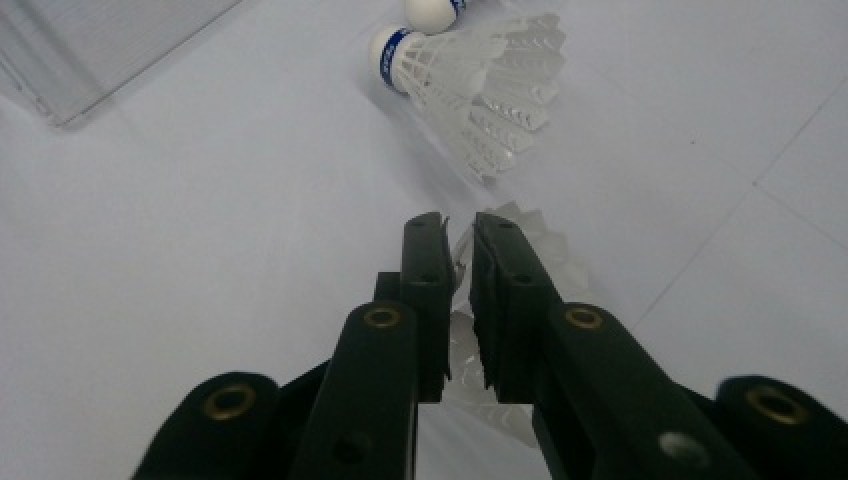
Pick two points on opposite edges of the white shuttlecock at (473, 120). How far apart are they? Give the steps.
Real size ≈ 5.7 cm
Edge pixels: (465, 31), (478, 177)
Size in pixels = sqrt((478 - 465)^2 + (177 - 31)^2) = 147 px
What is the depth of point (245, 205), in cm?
18.9
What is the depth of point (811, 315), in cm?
16.6
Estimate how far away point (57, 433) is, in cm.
16.4
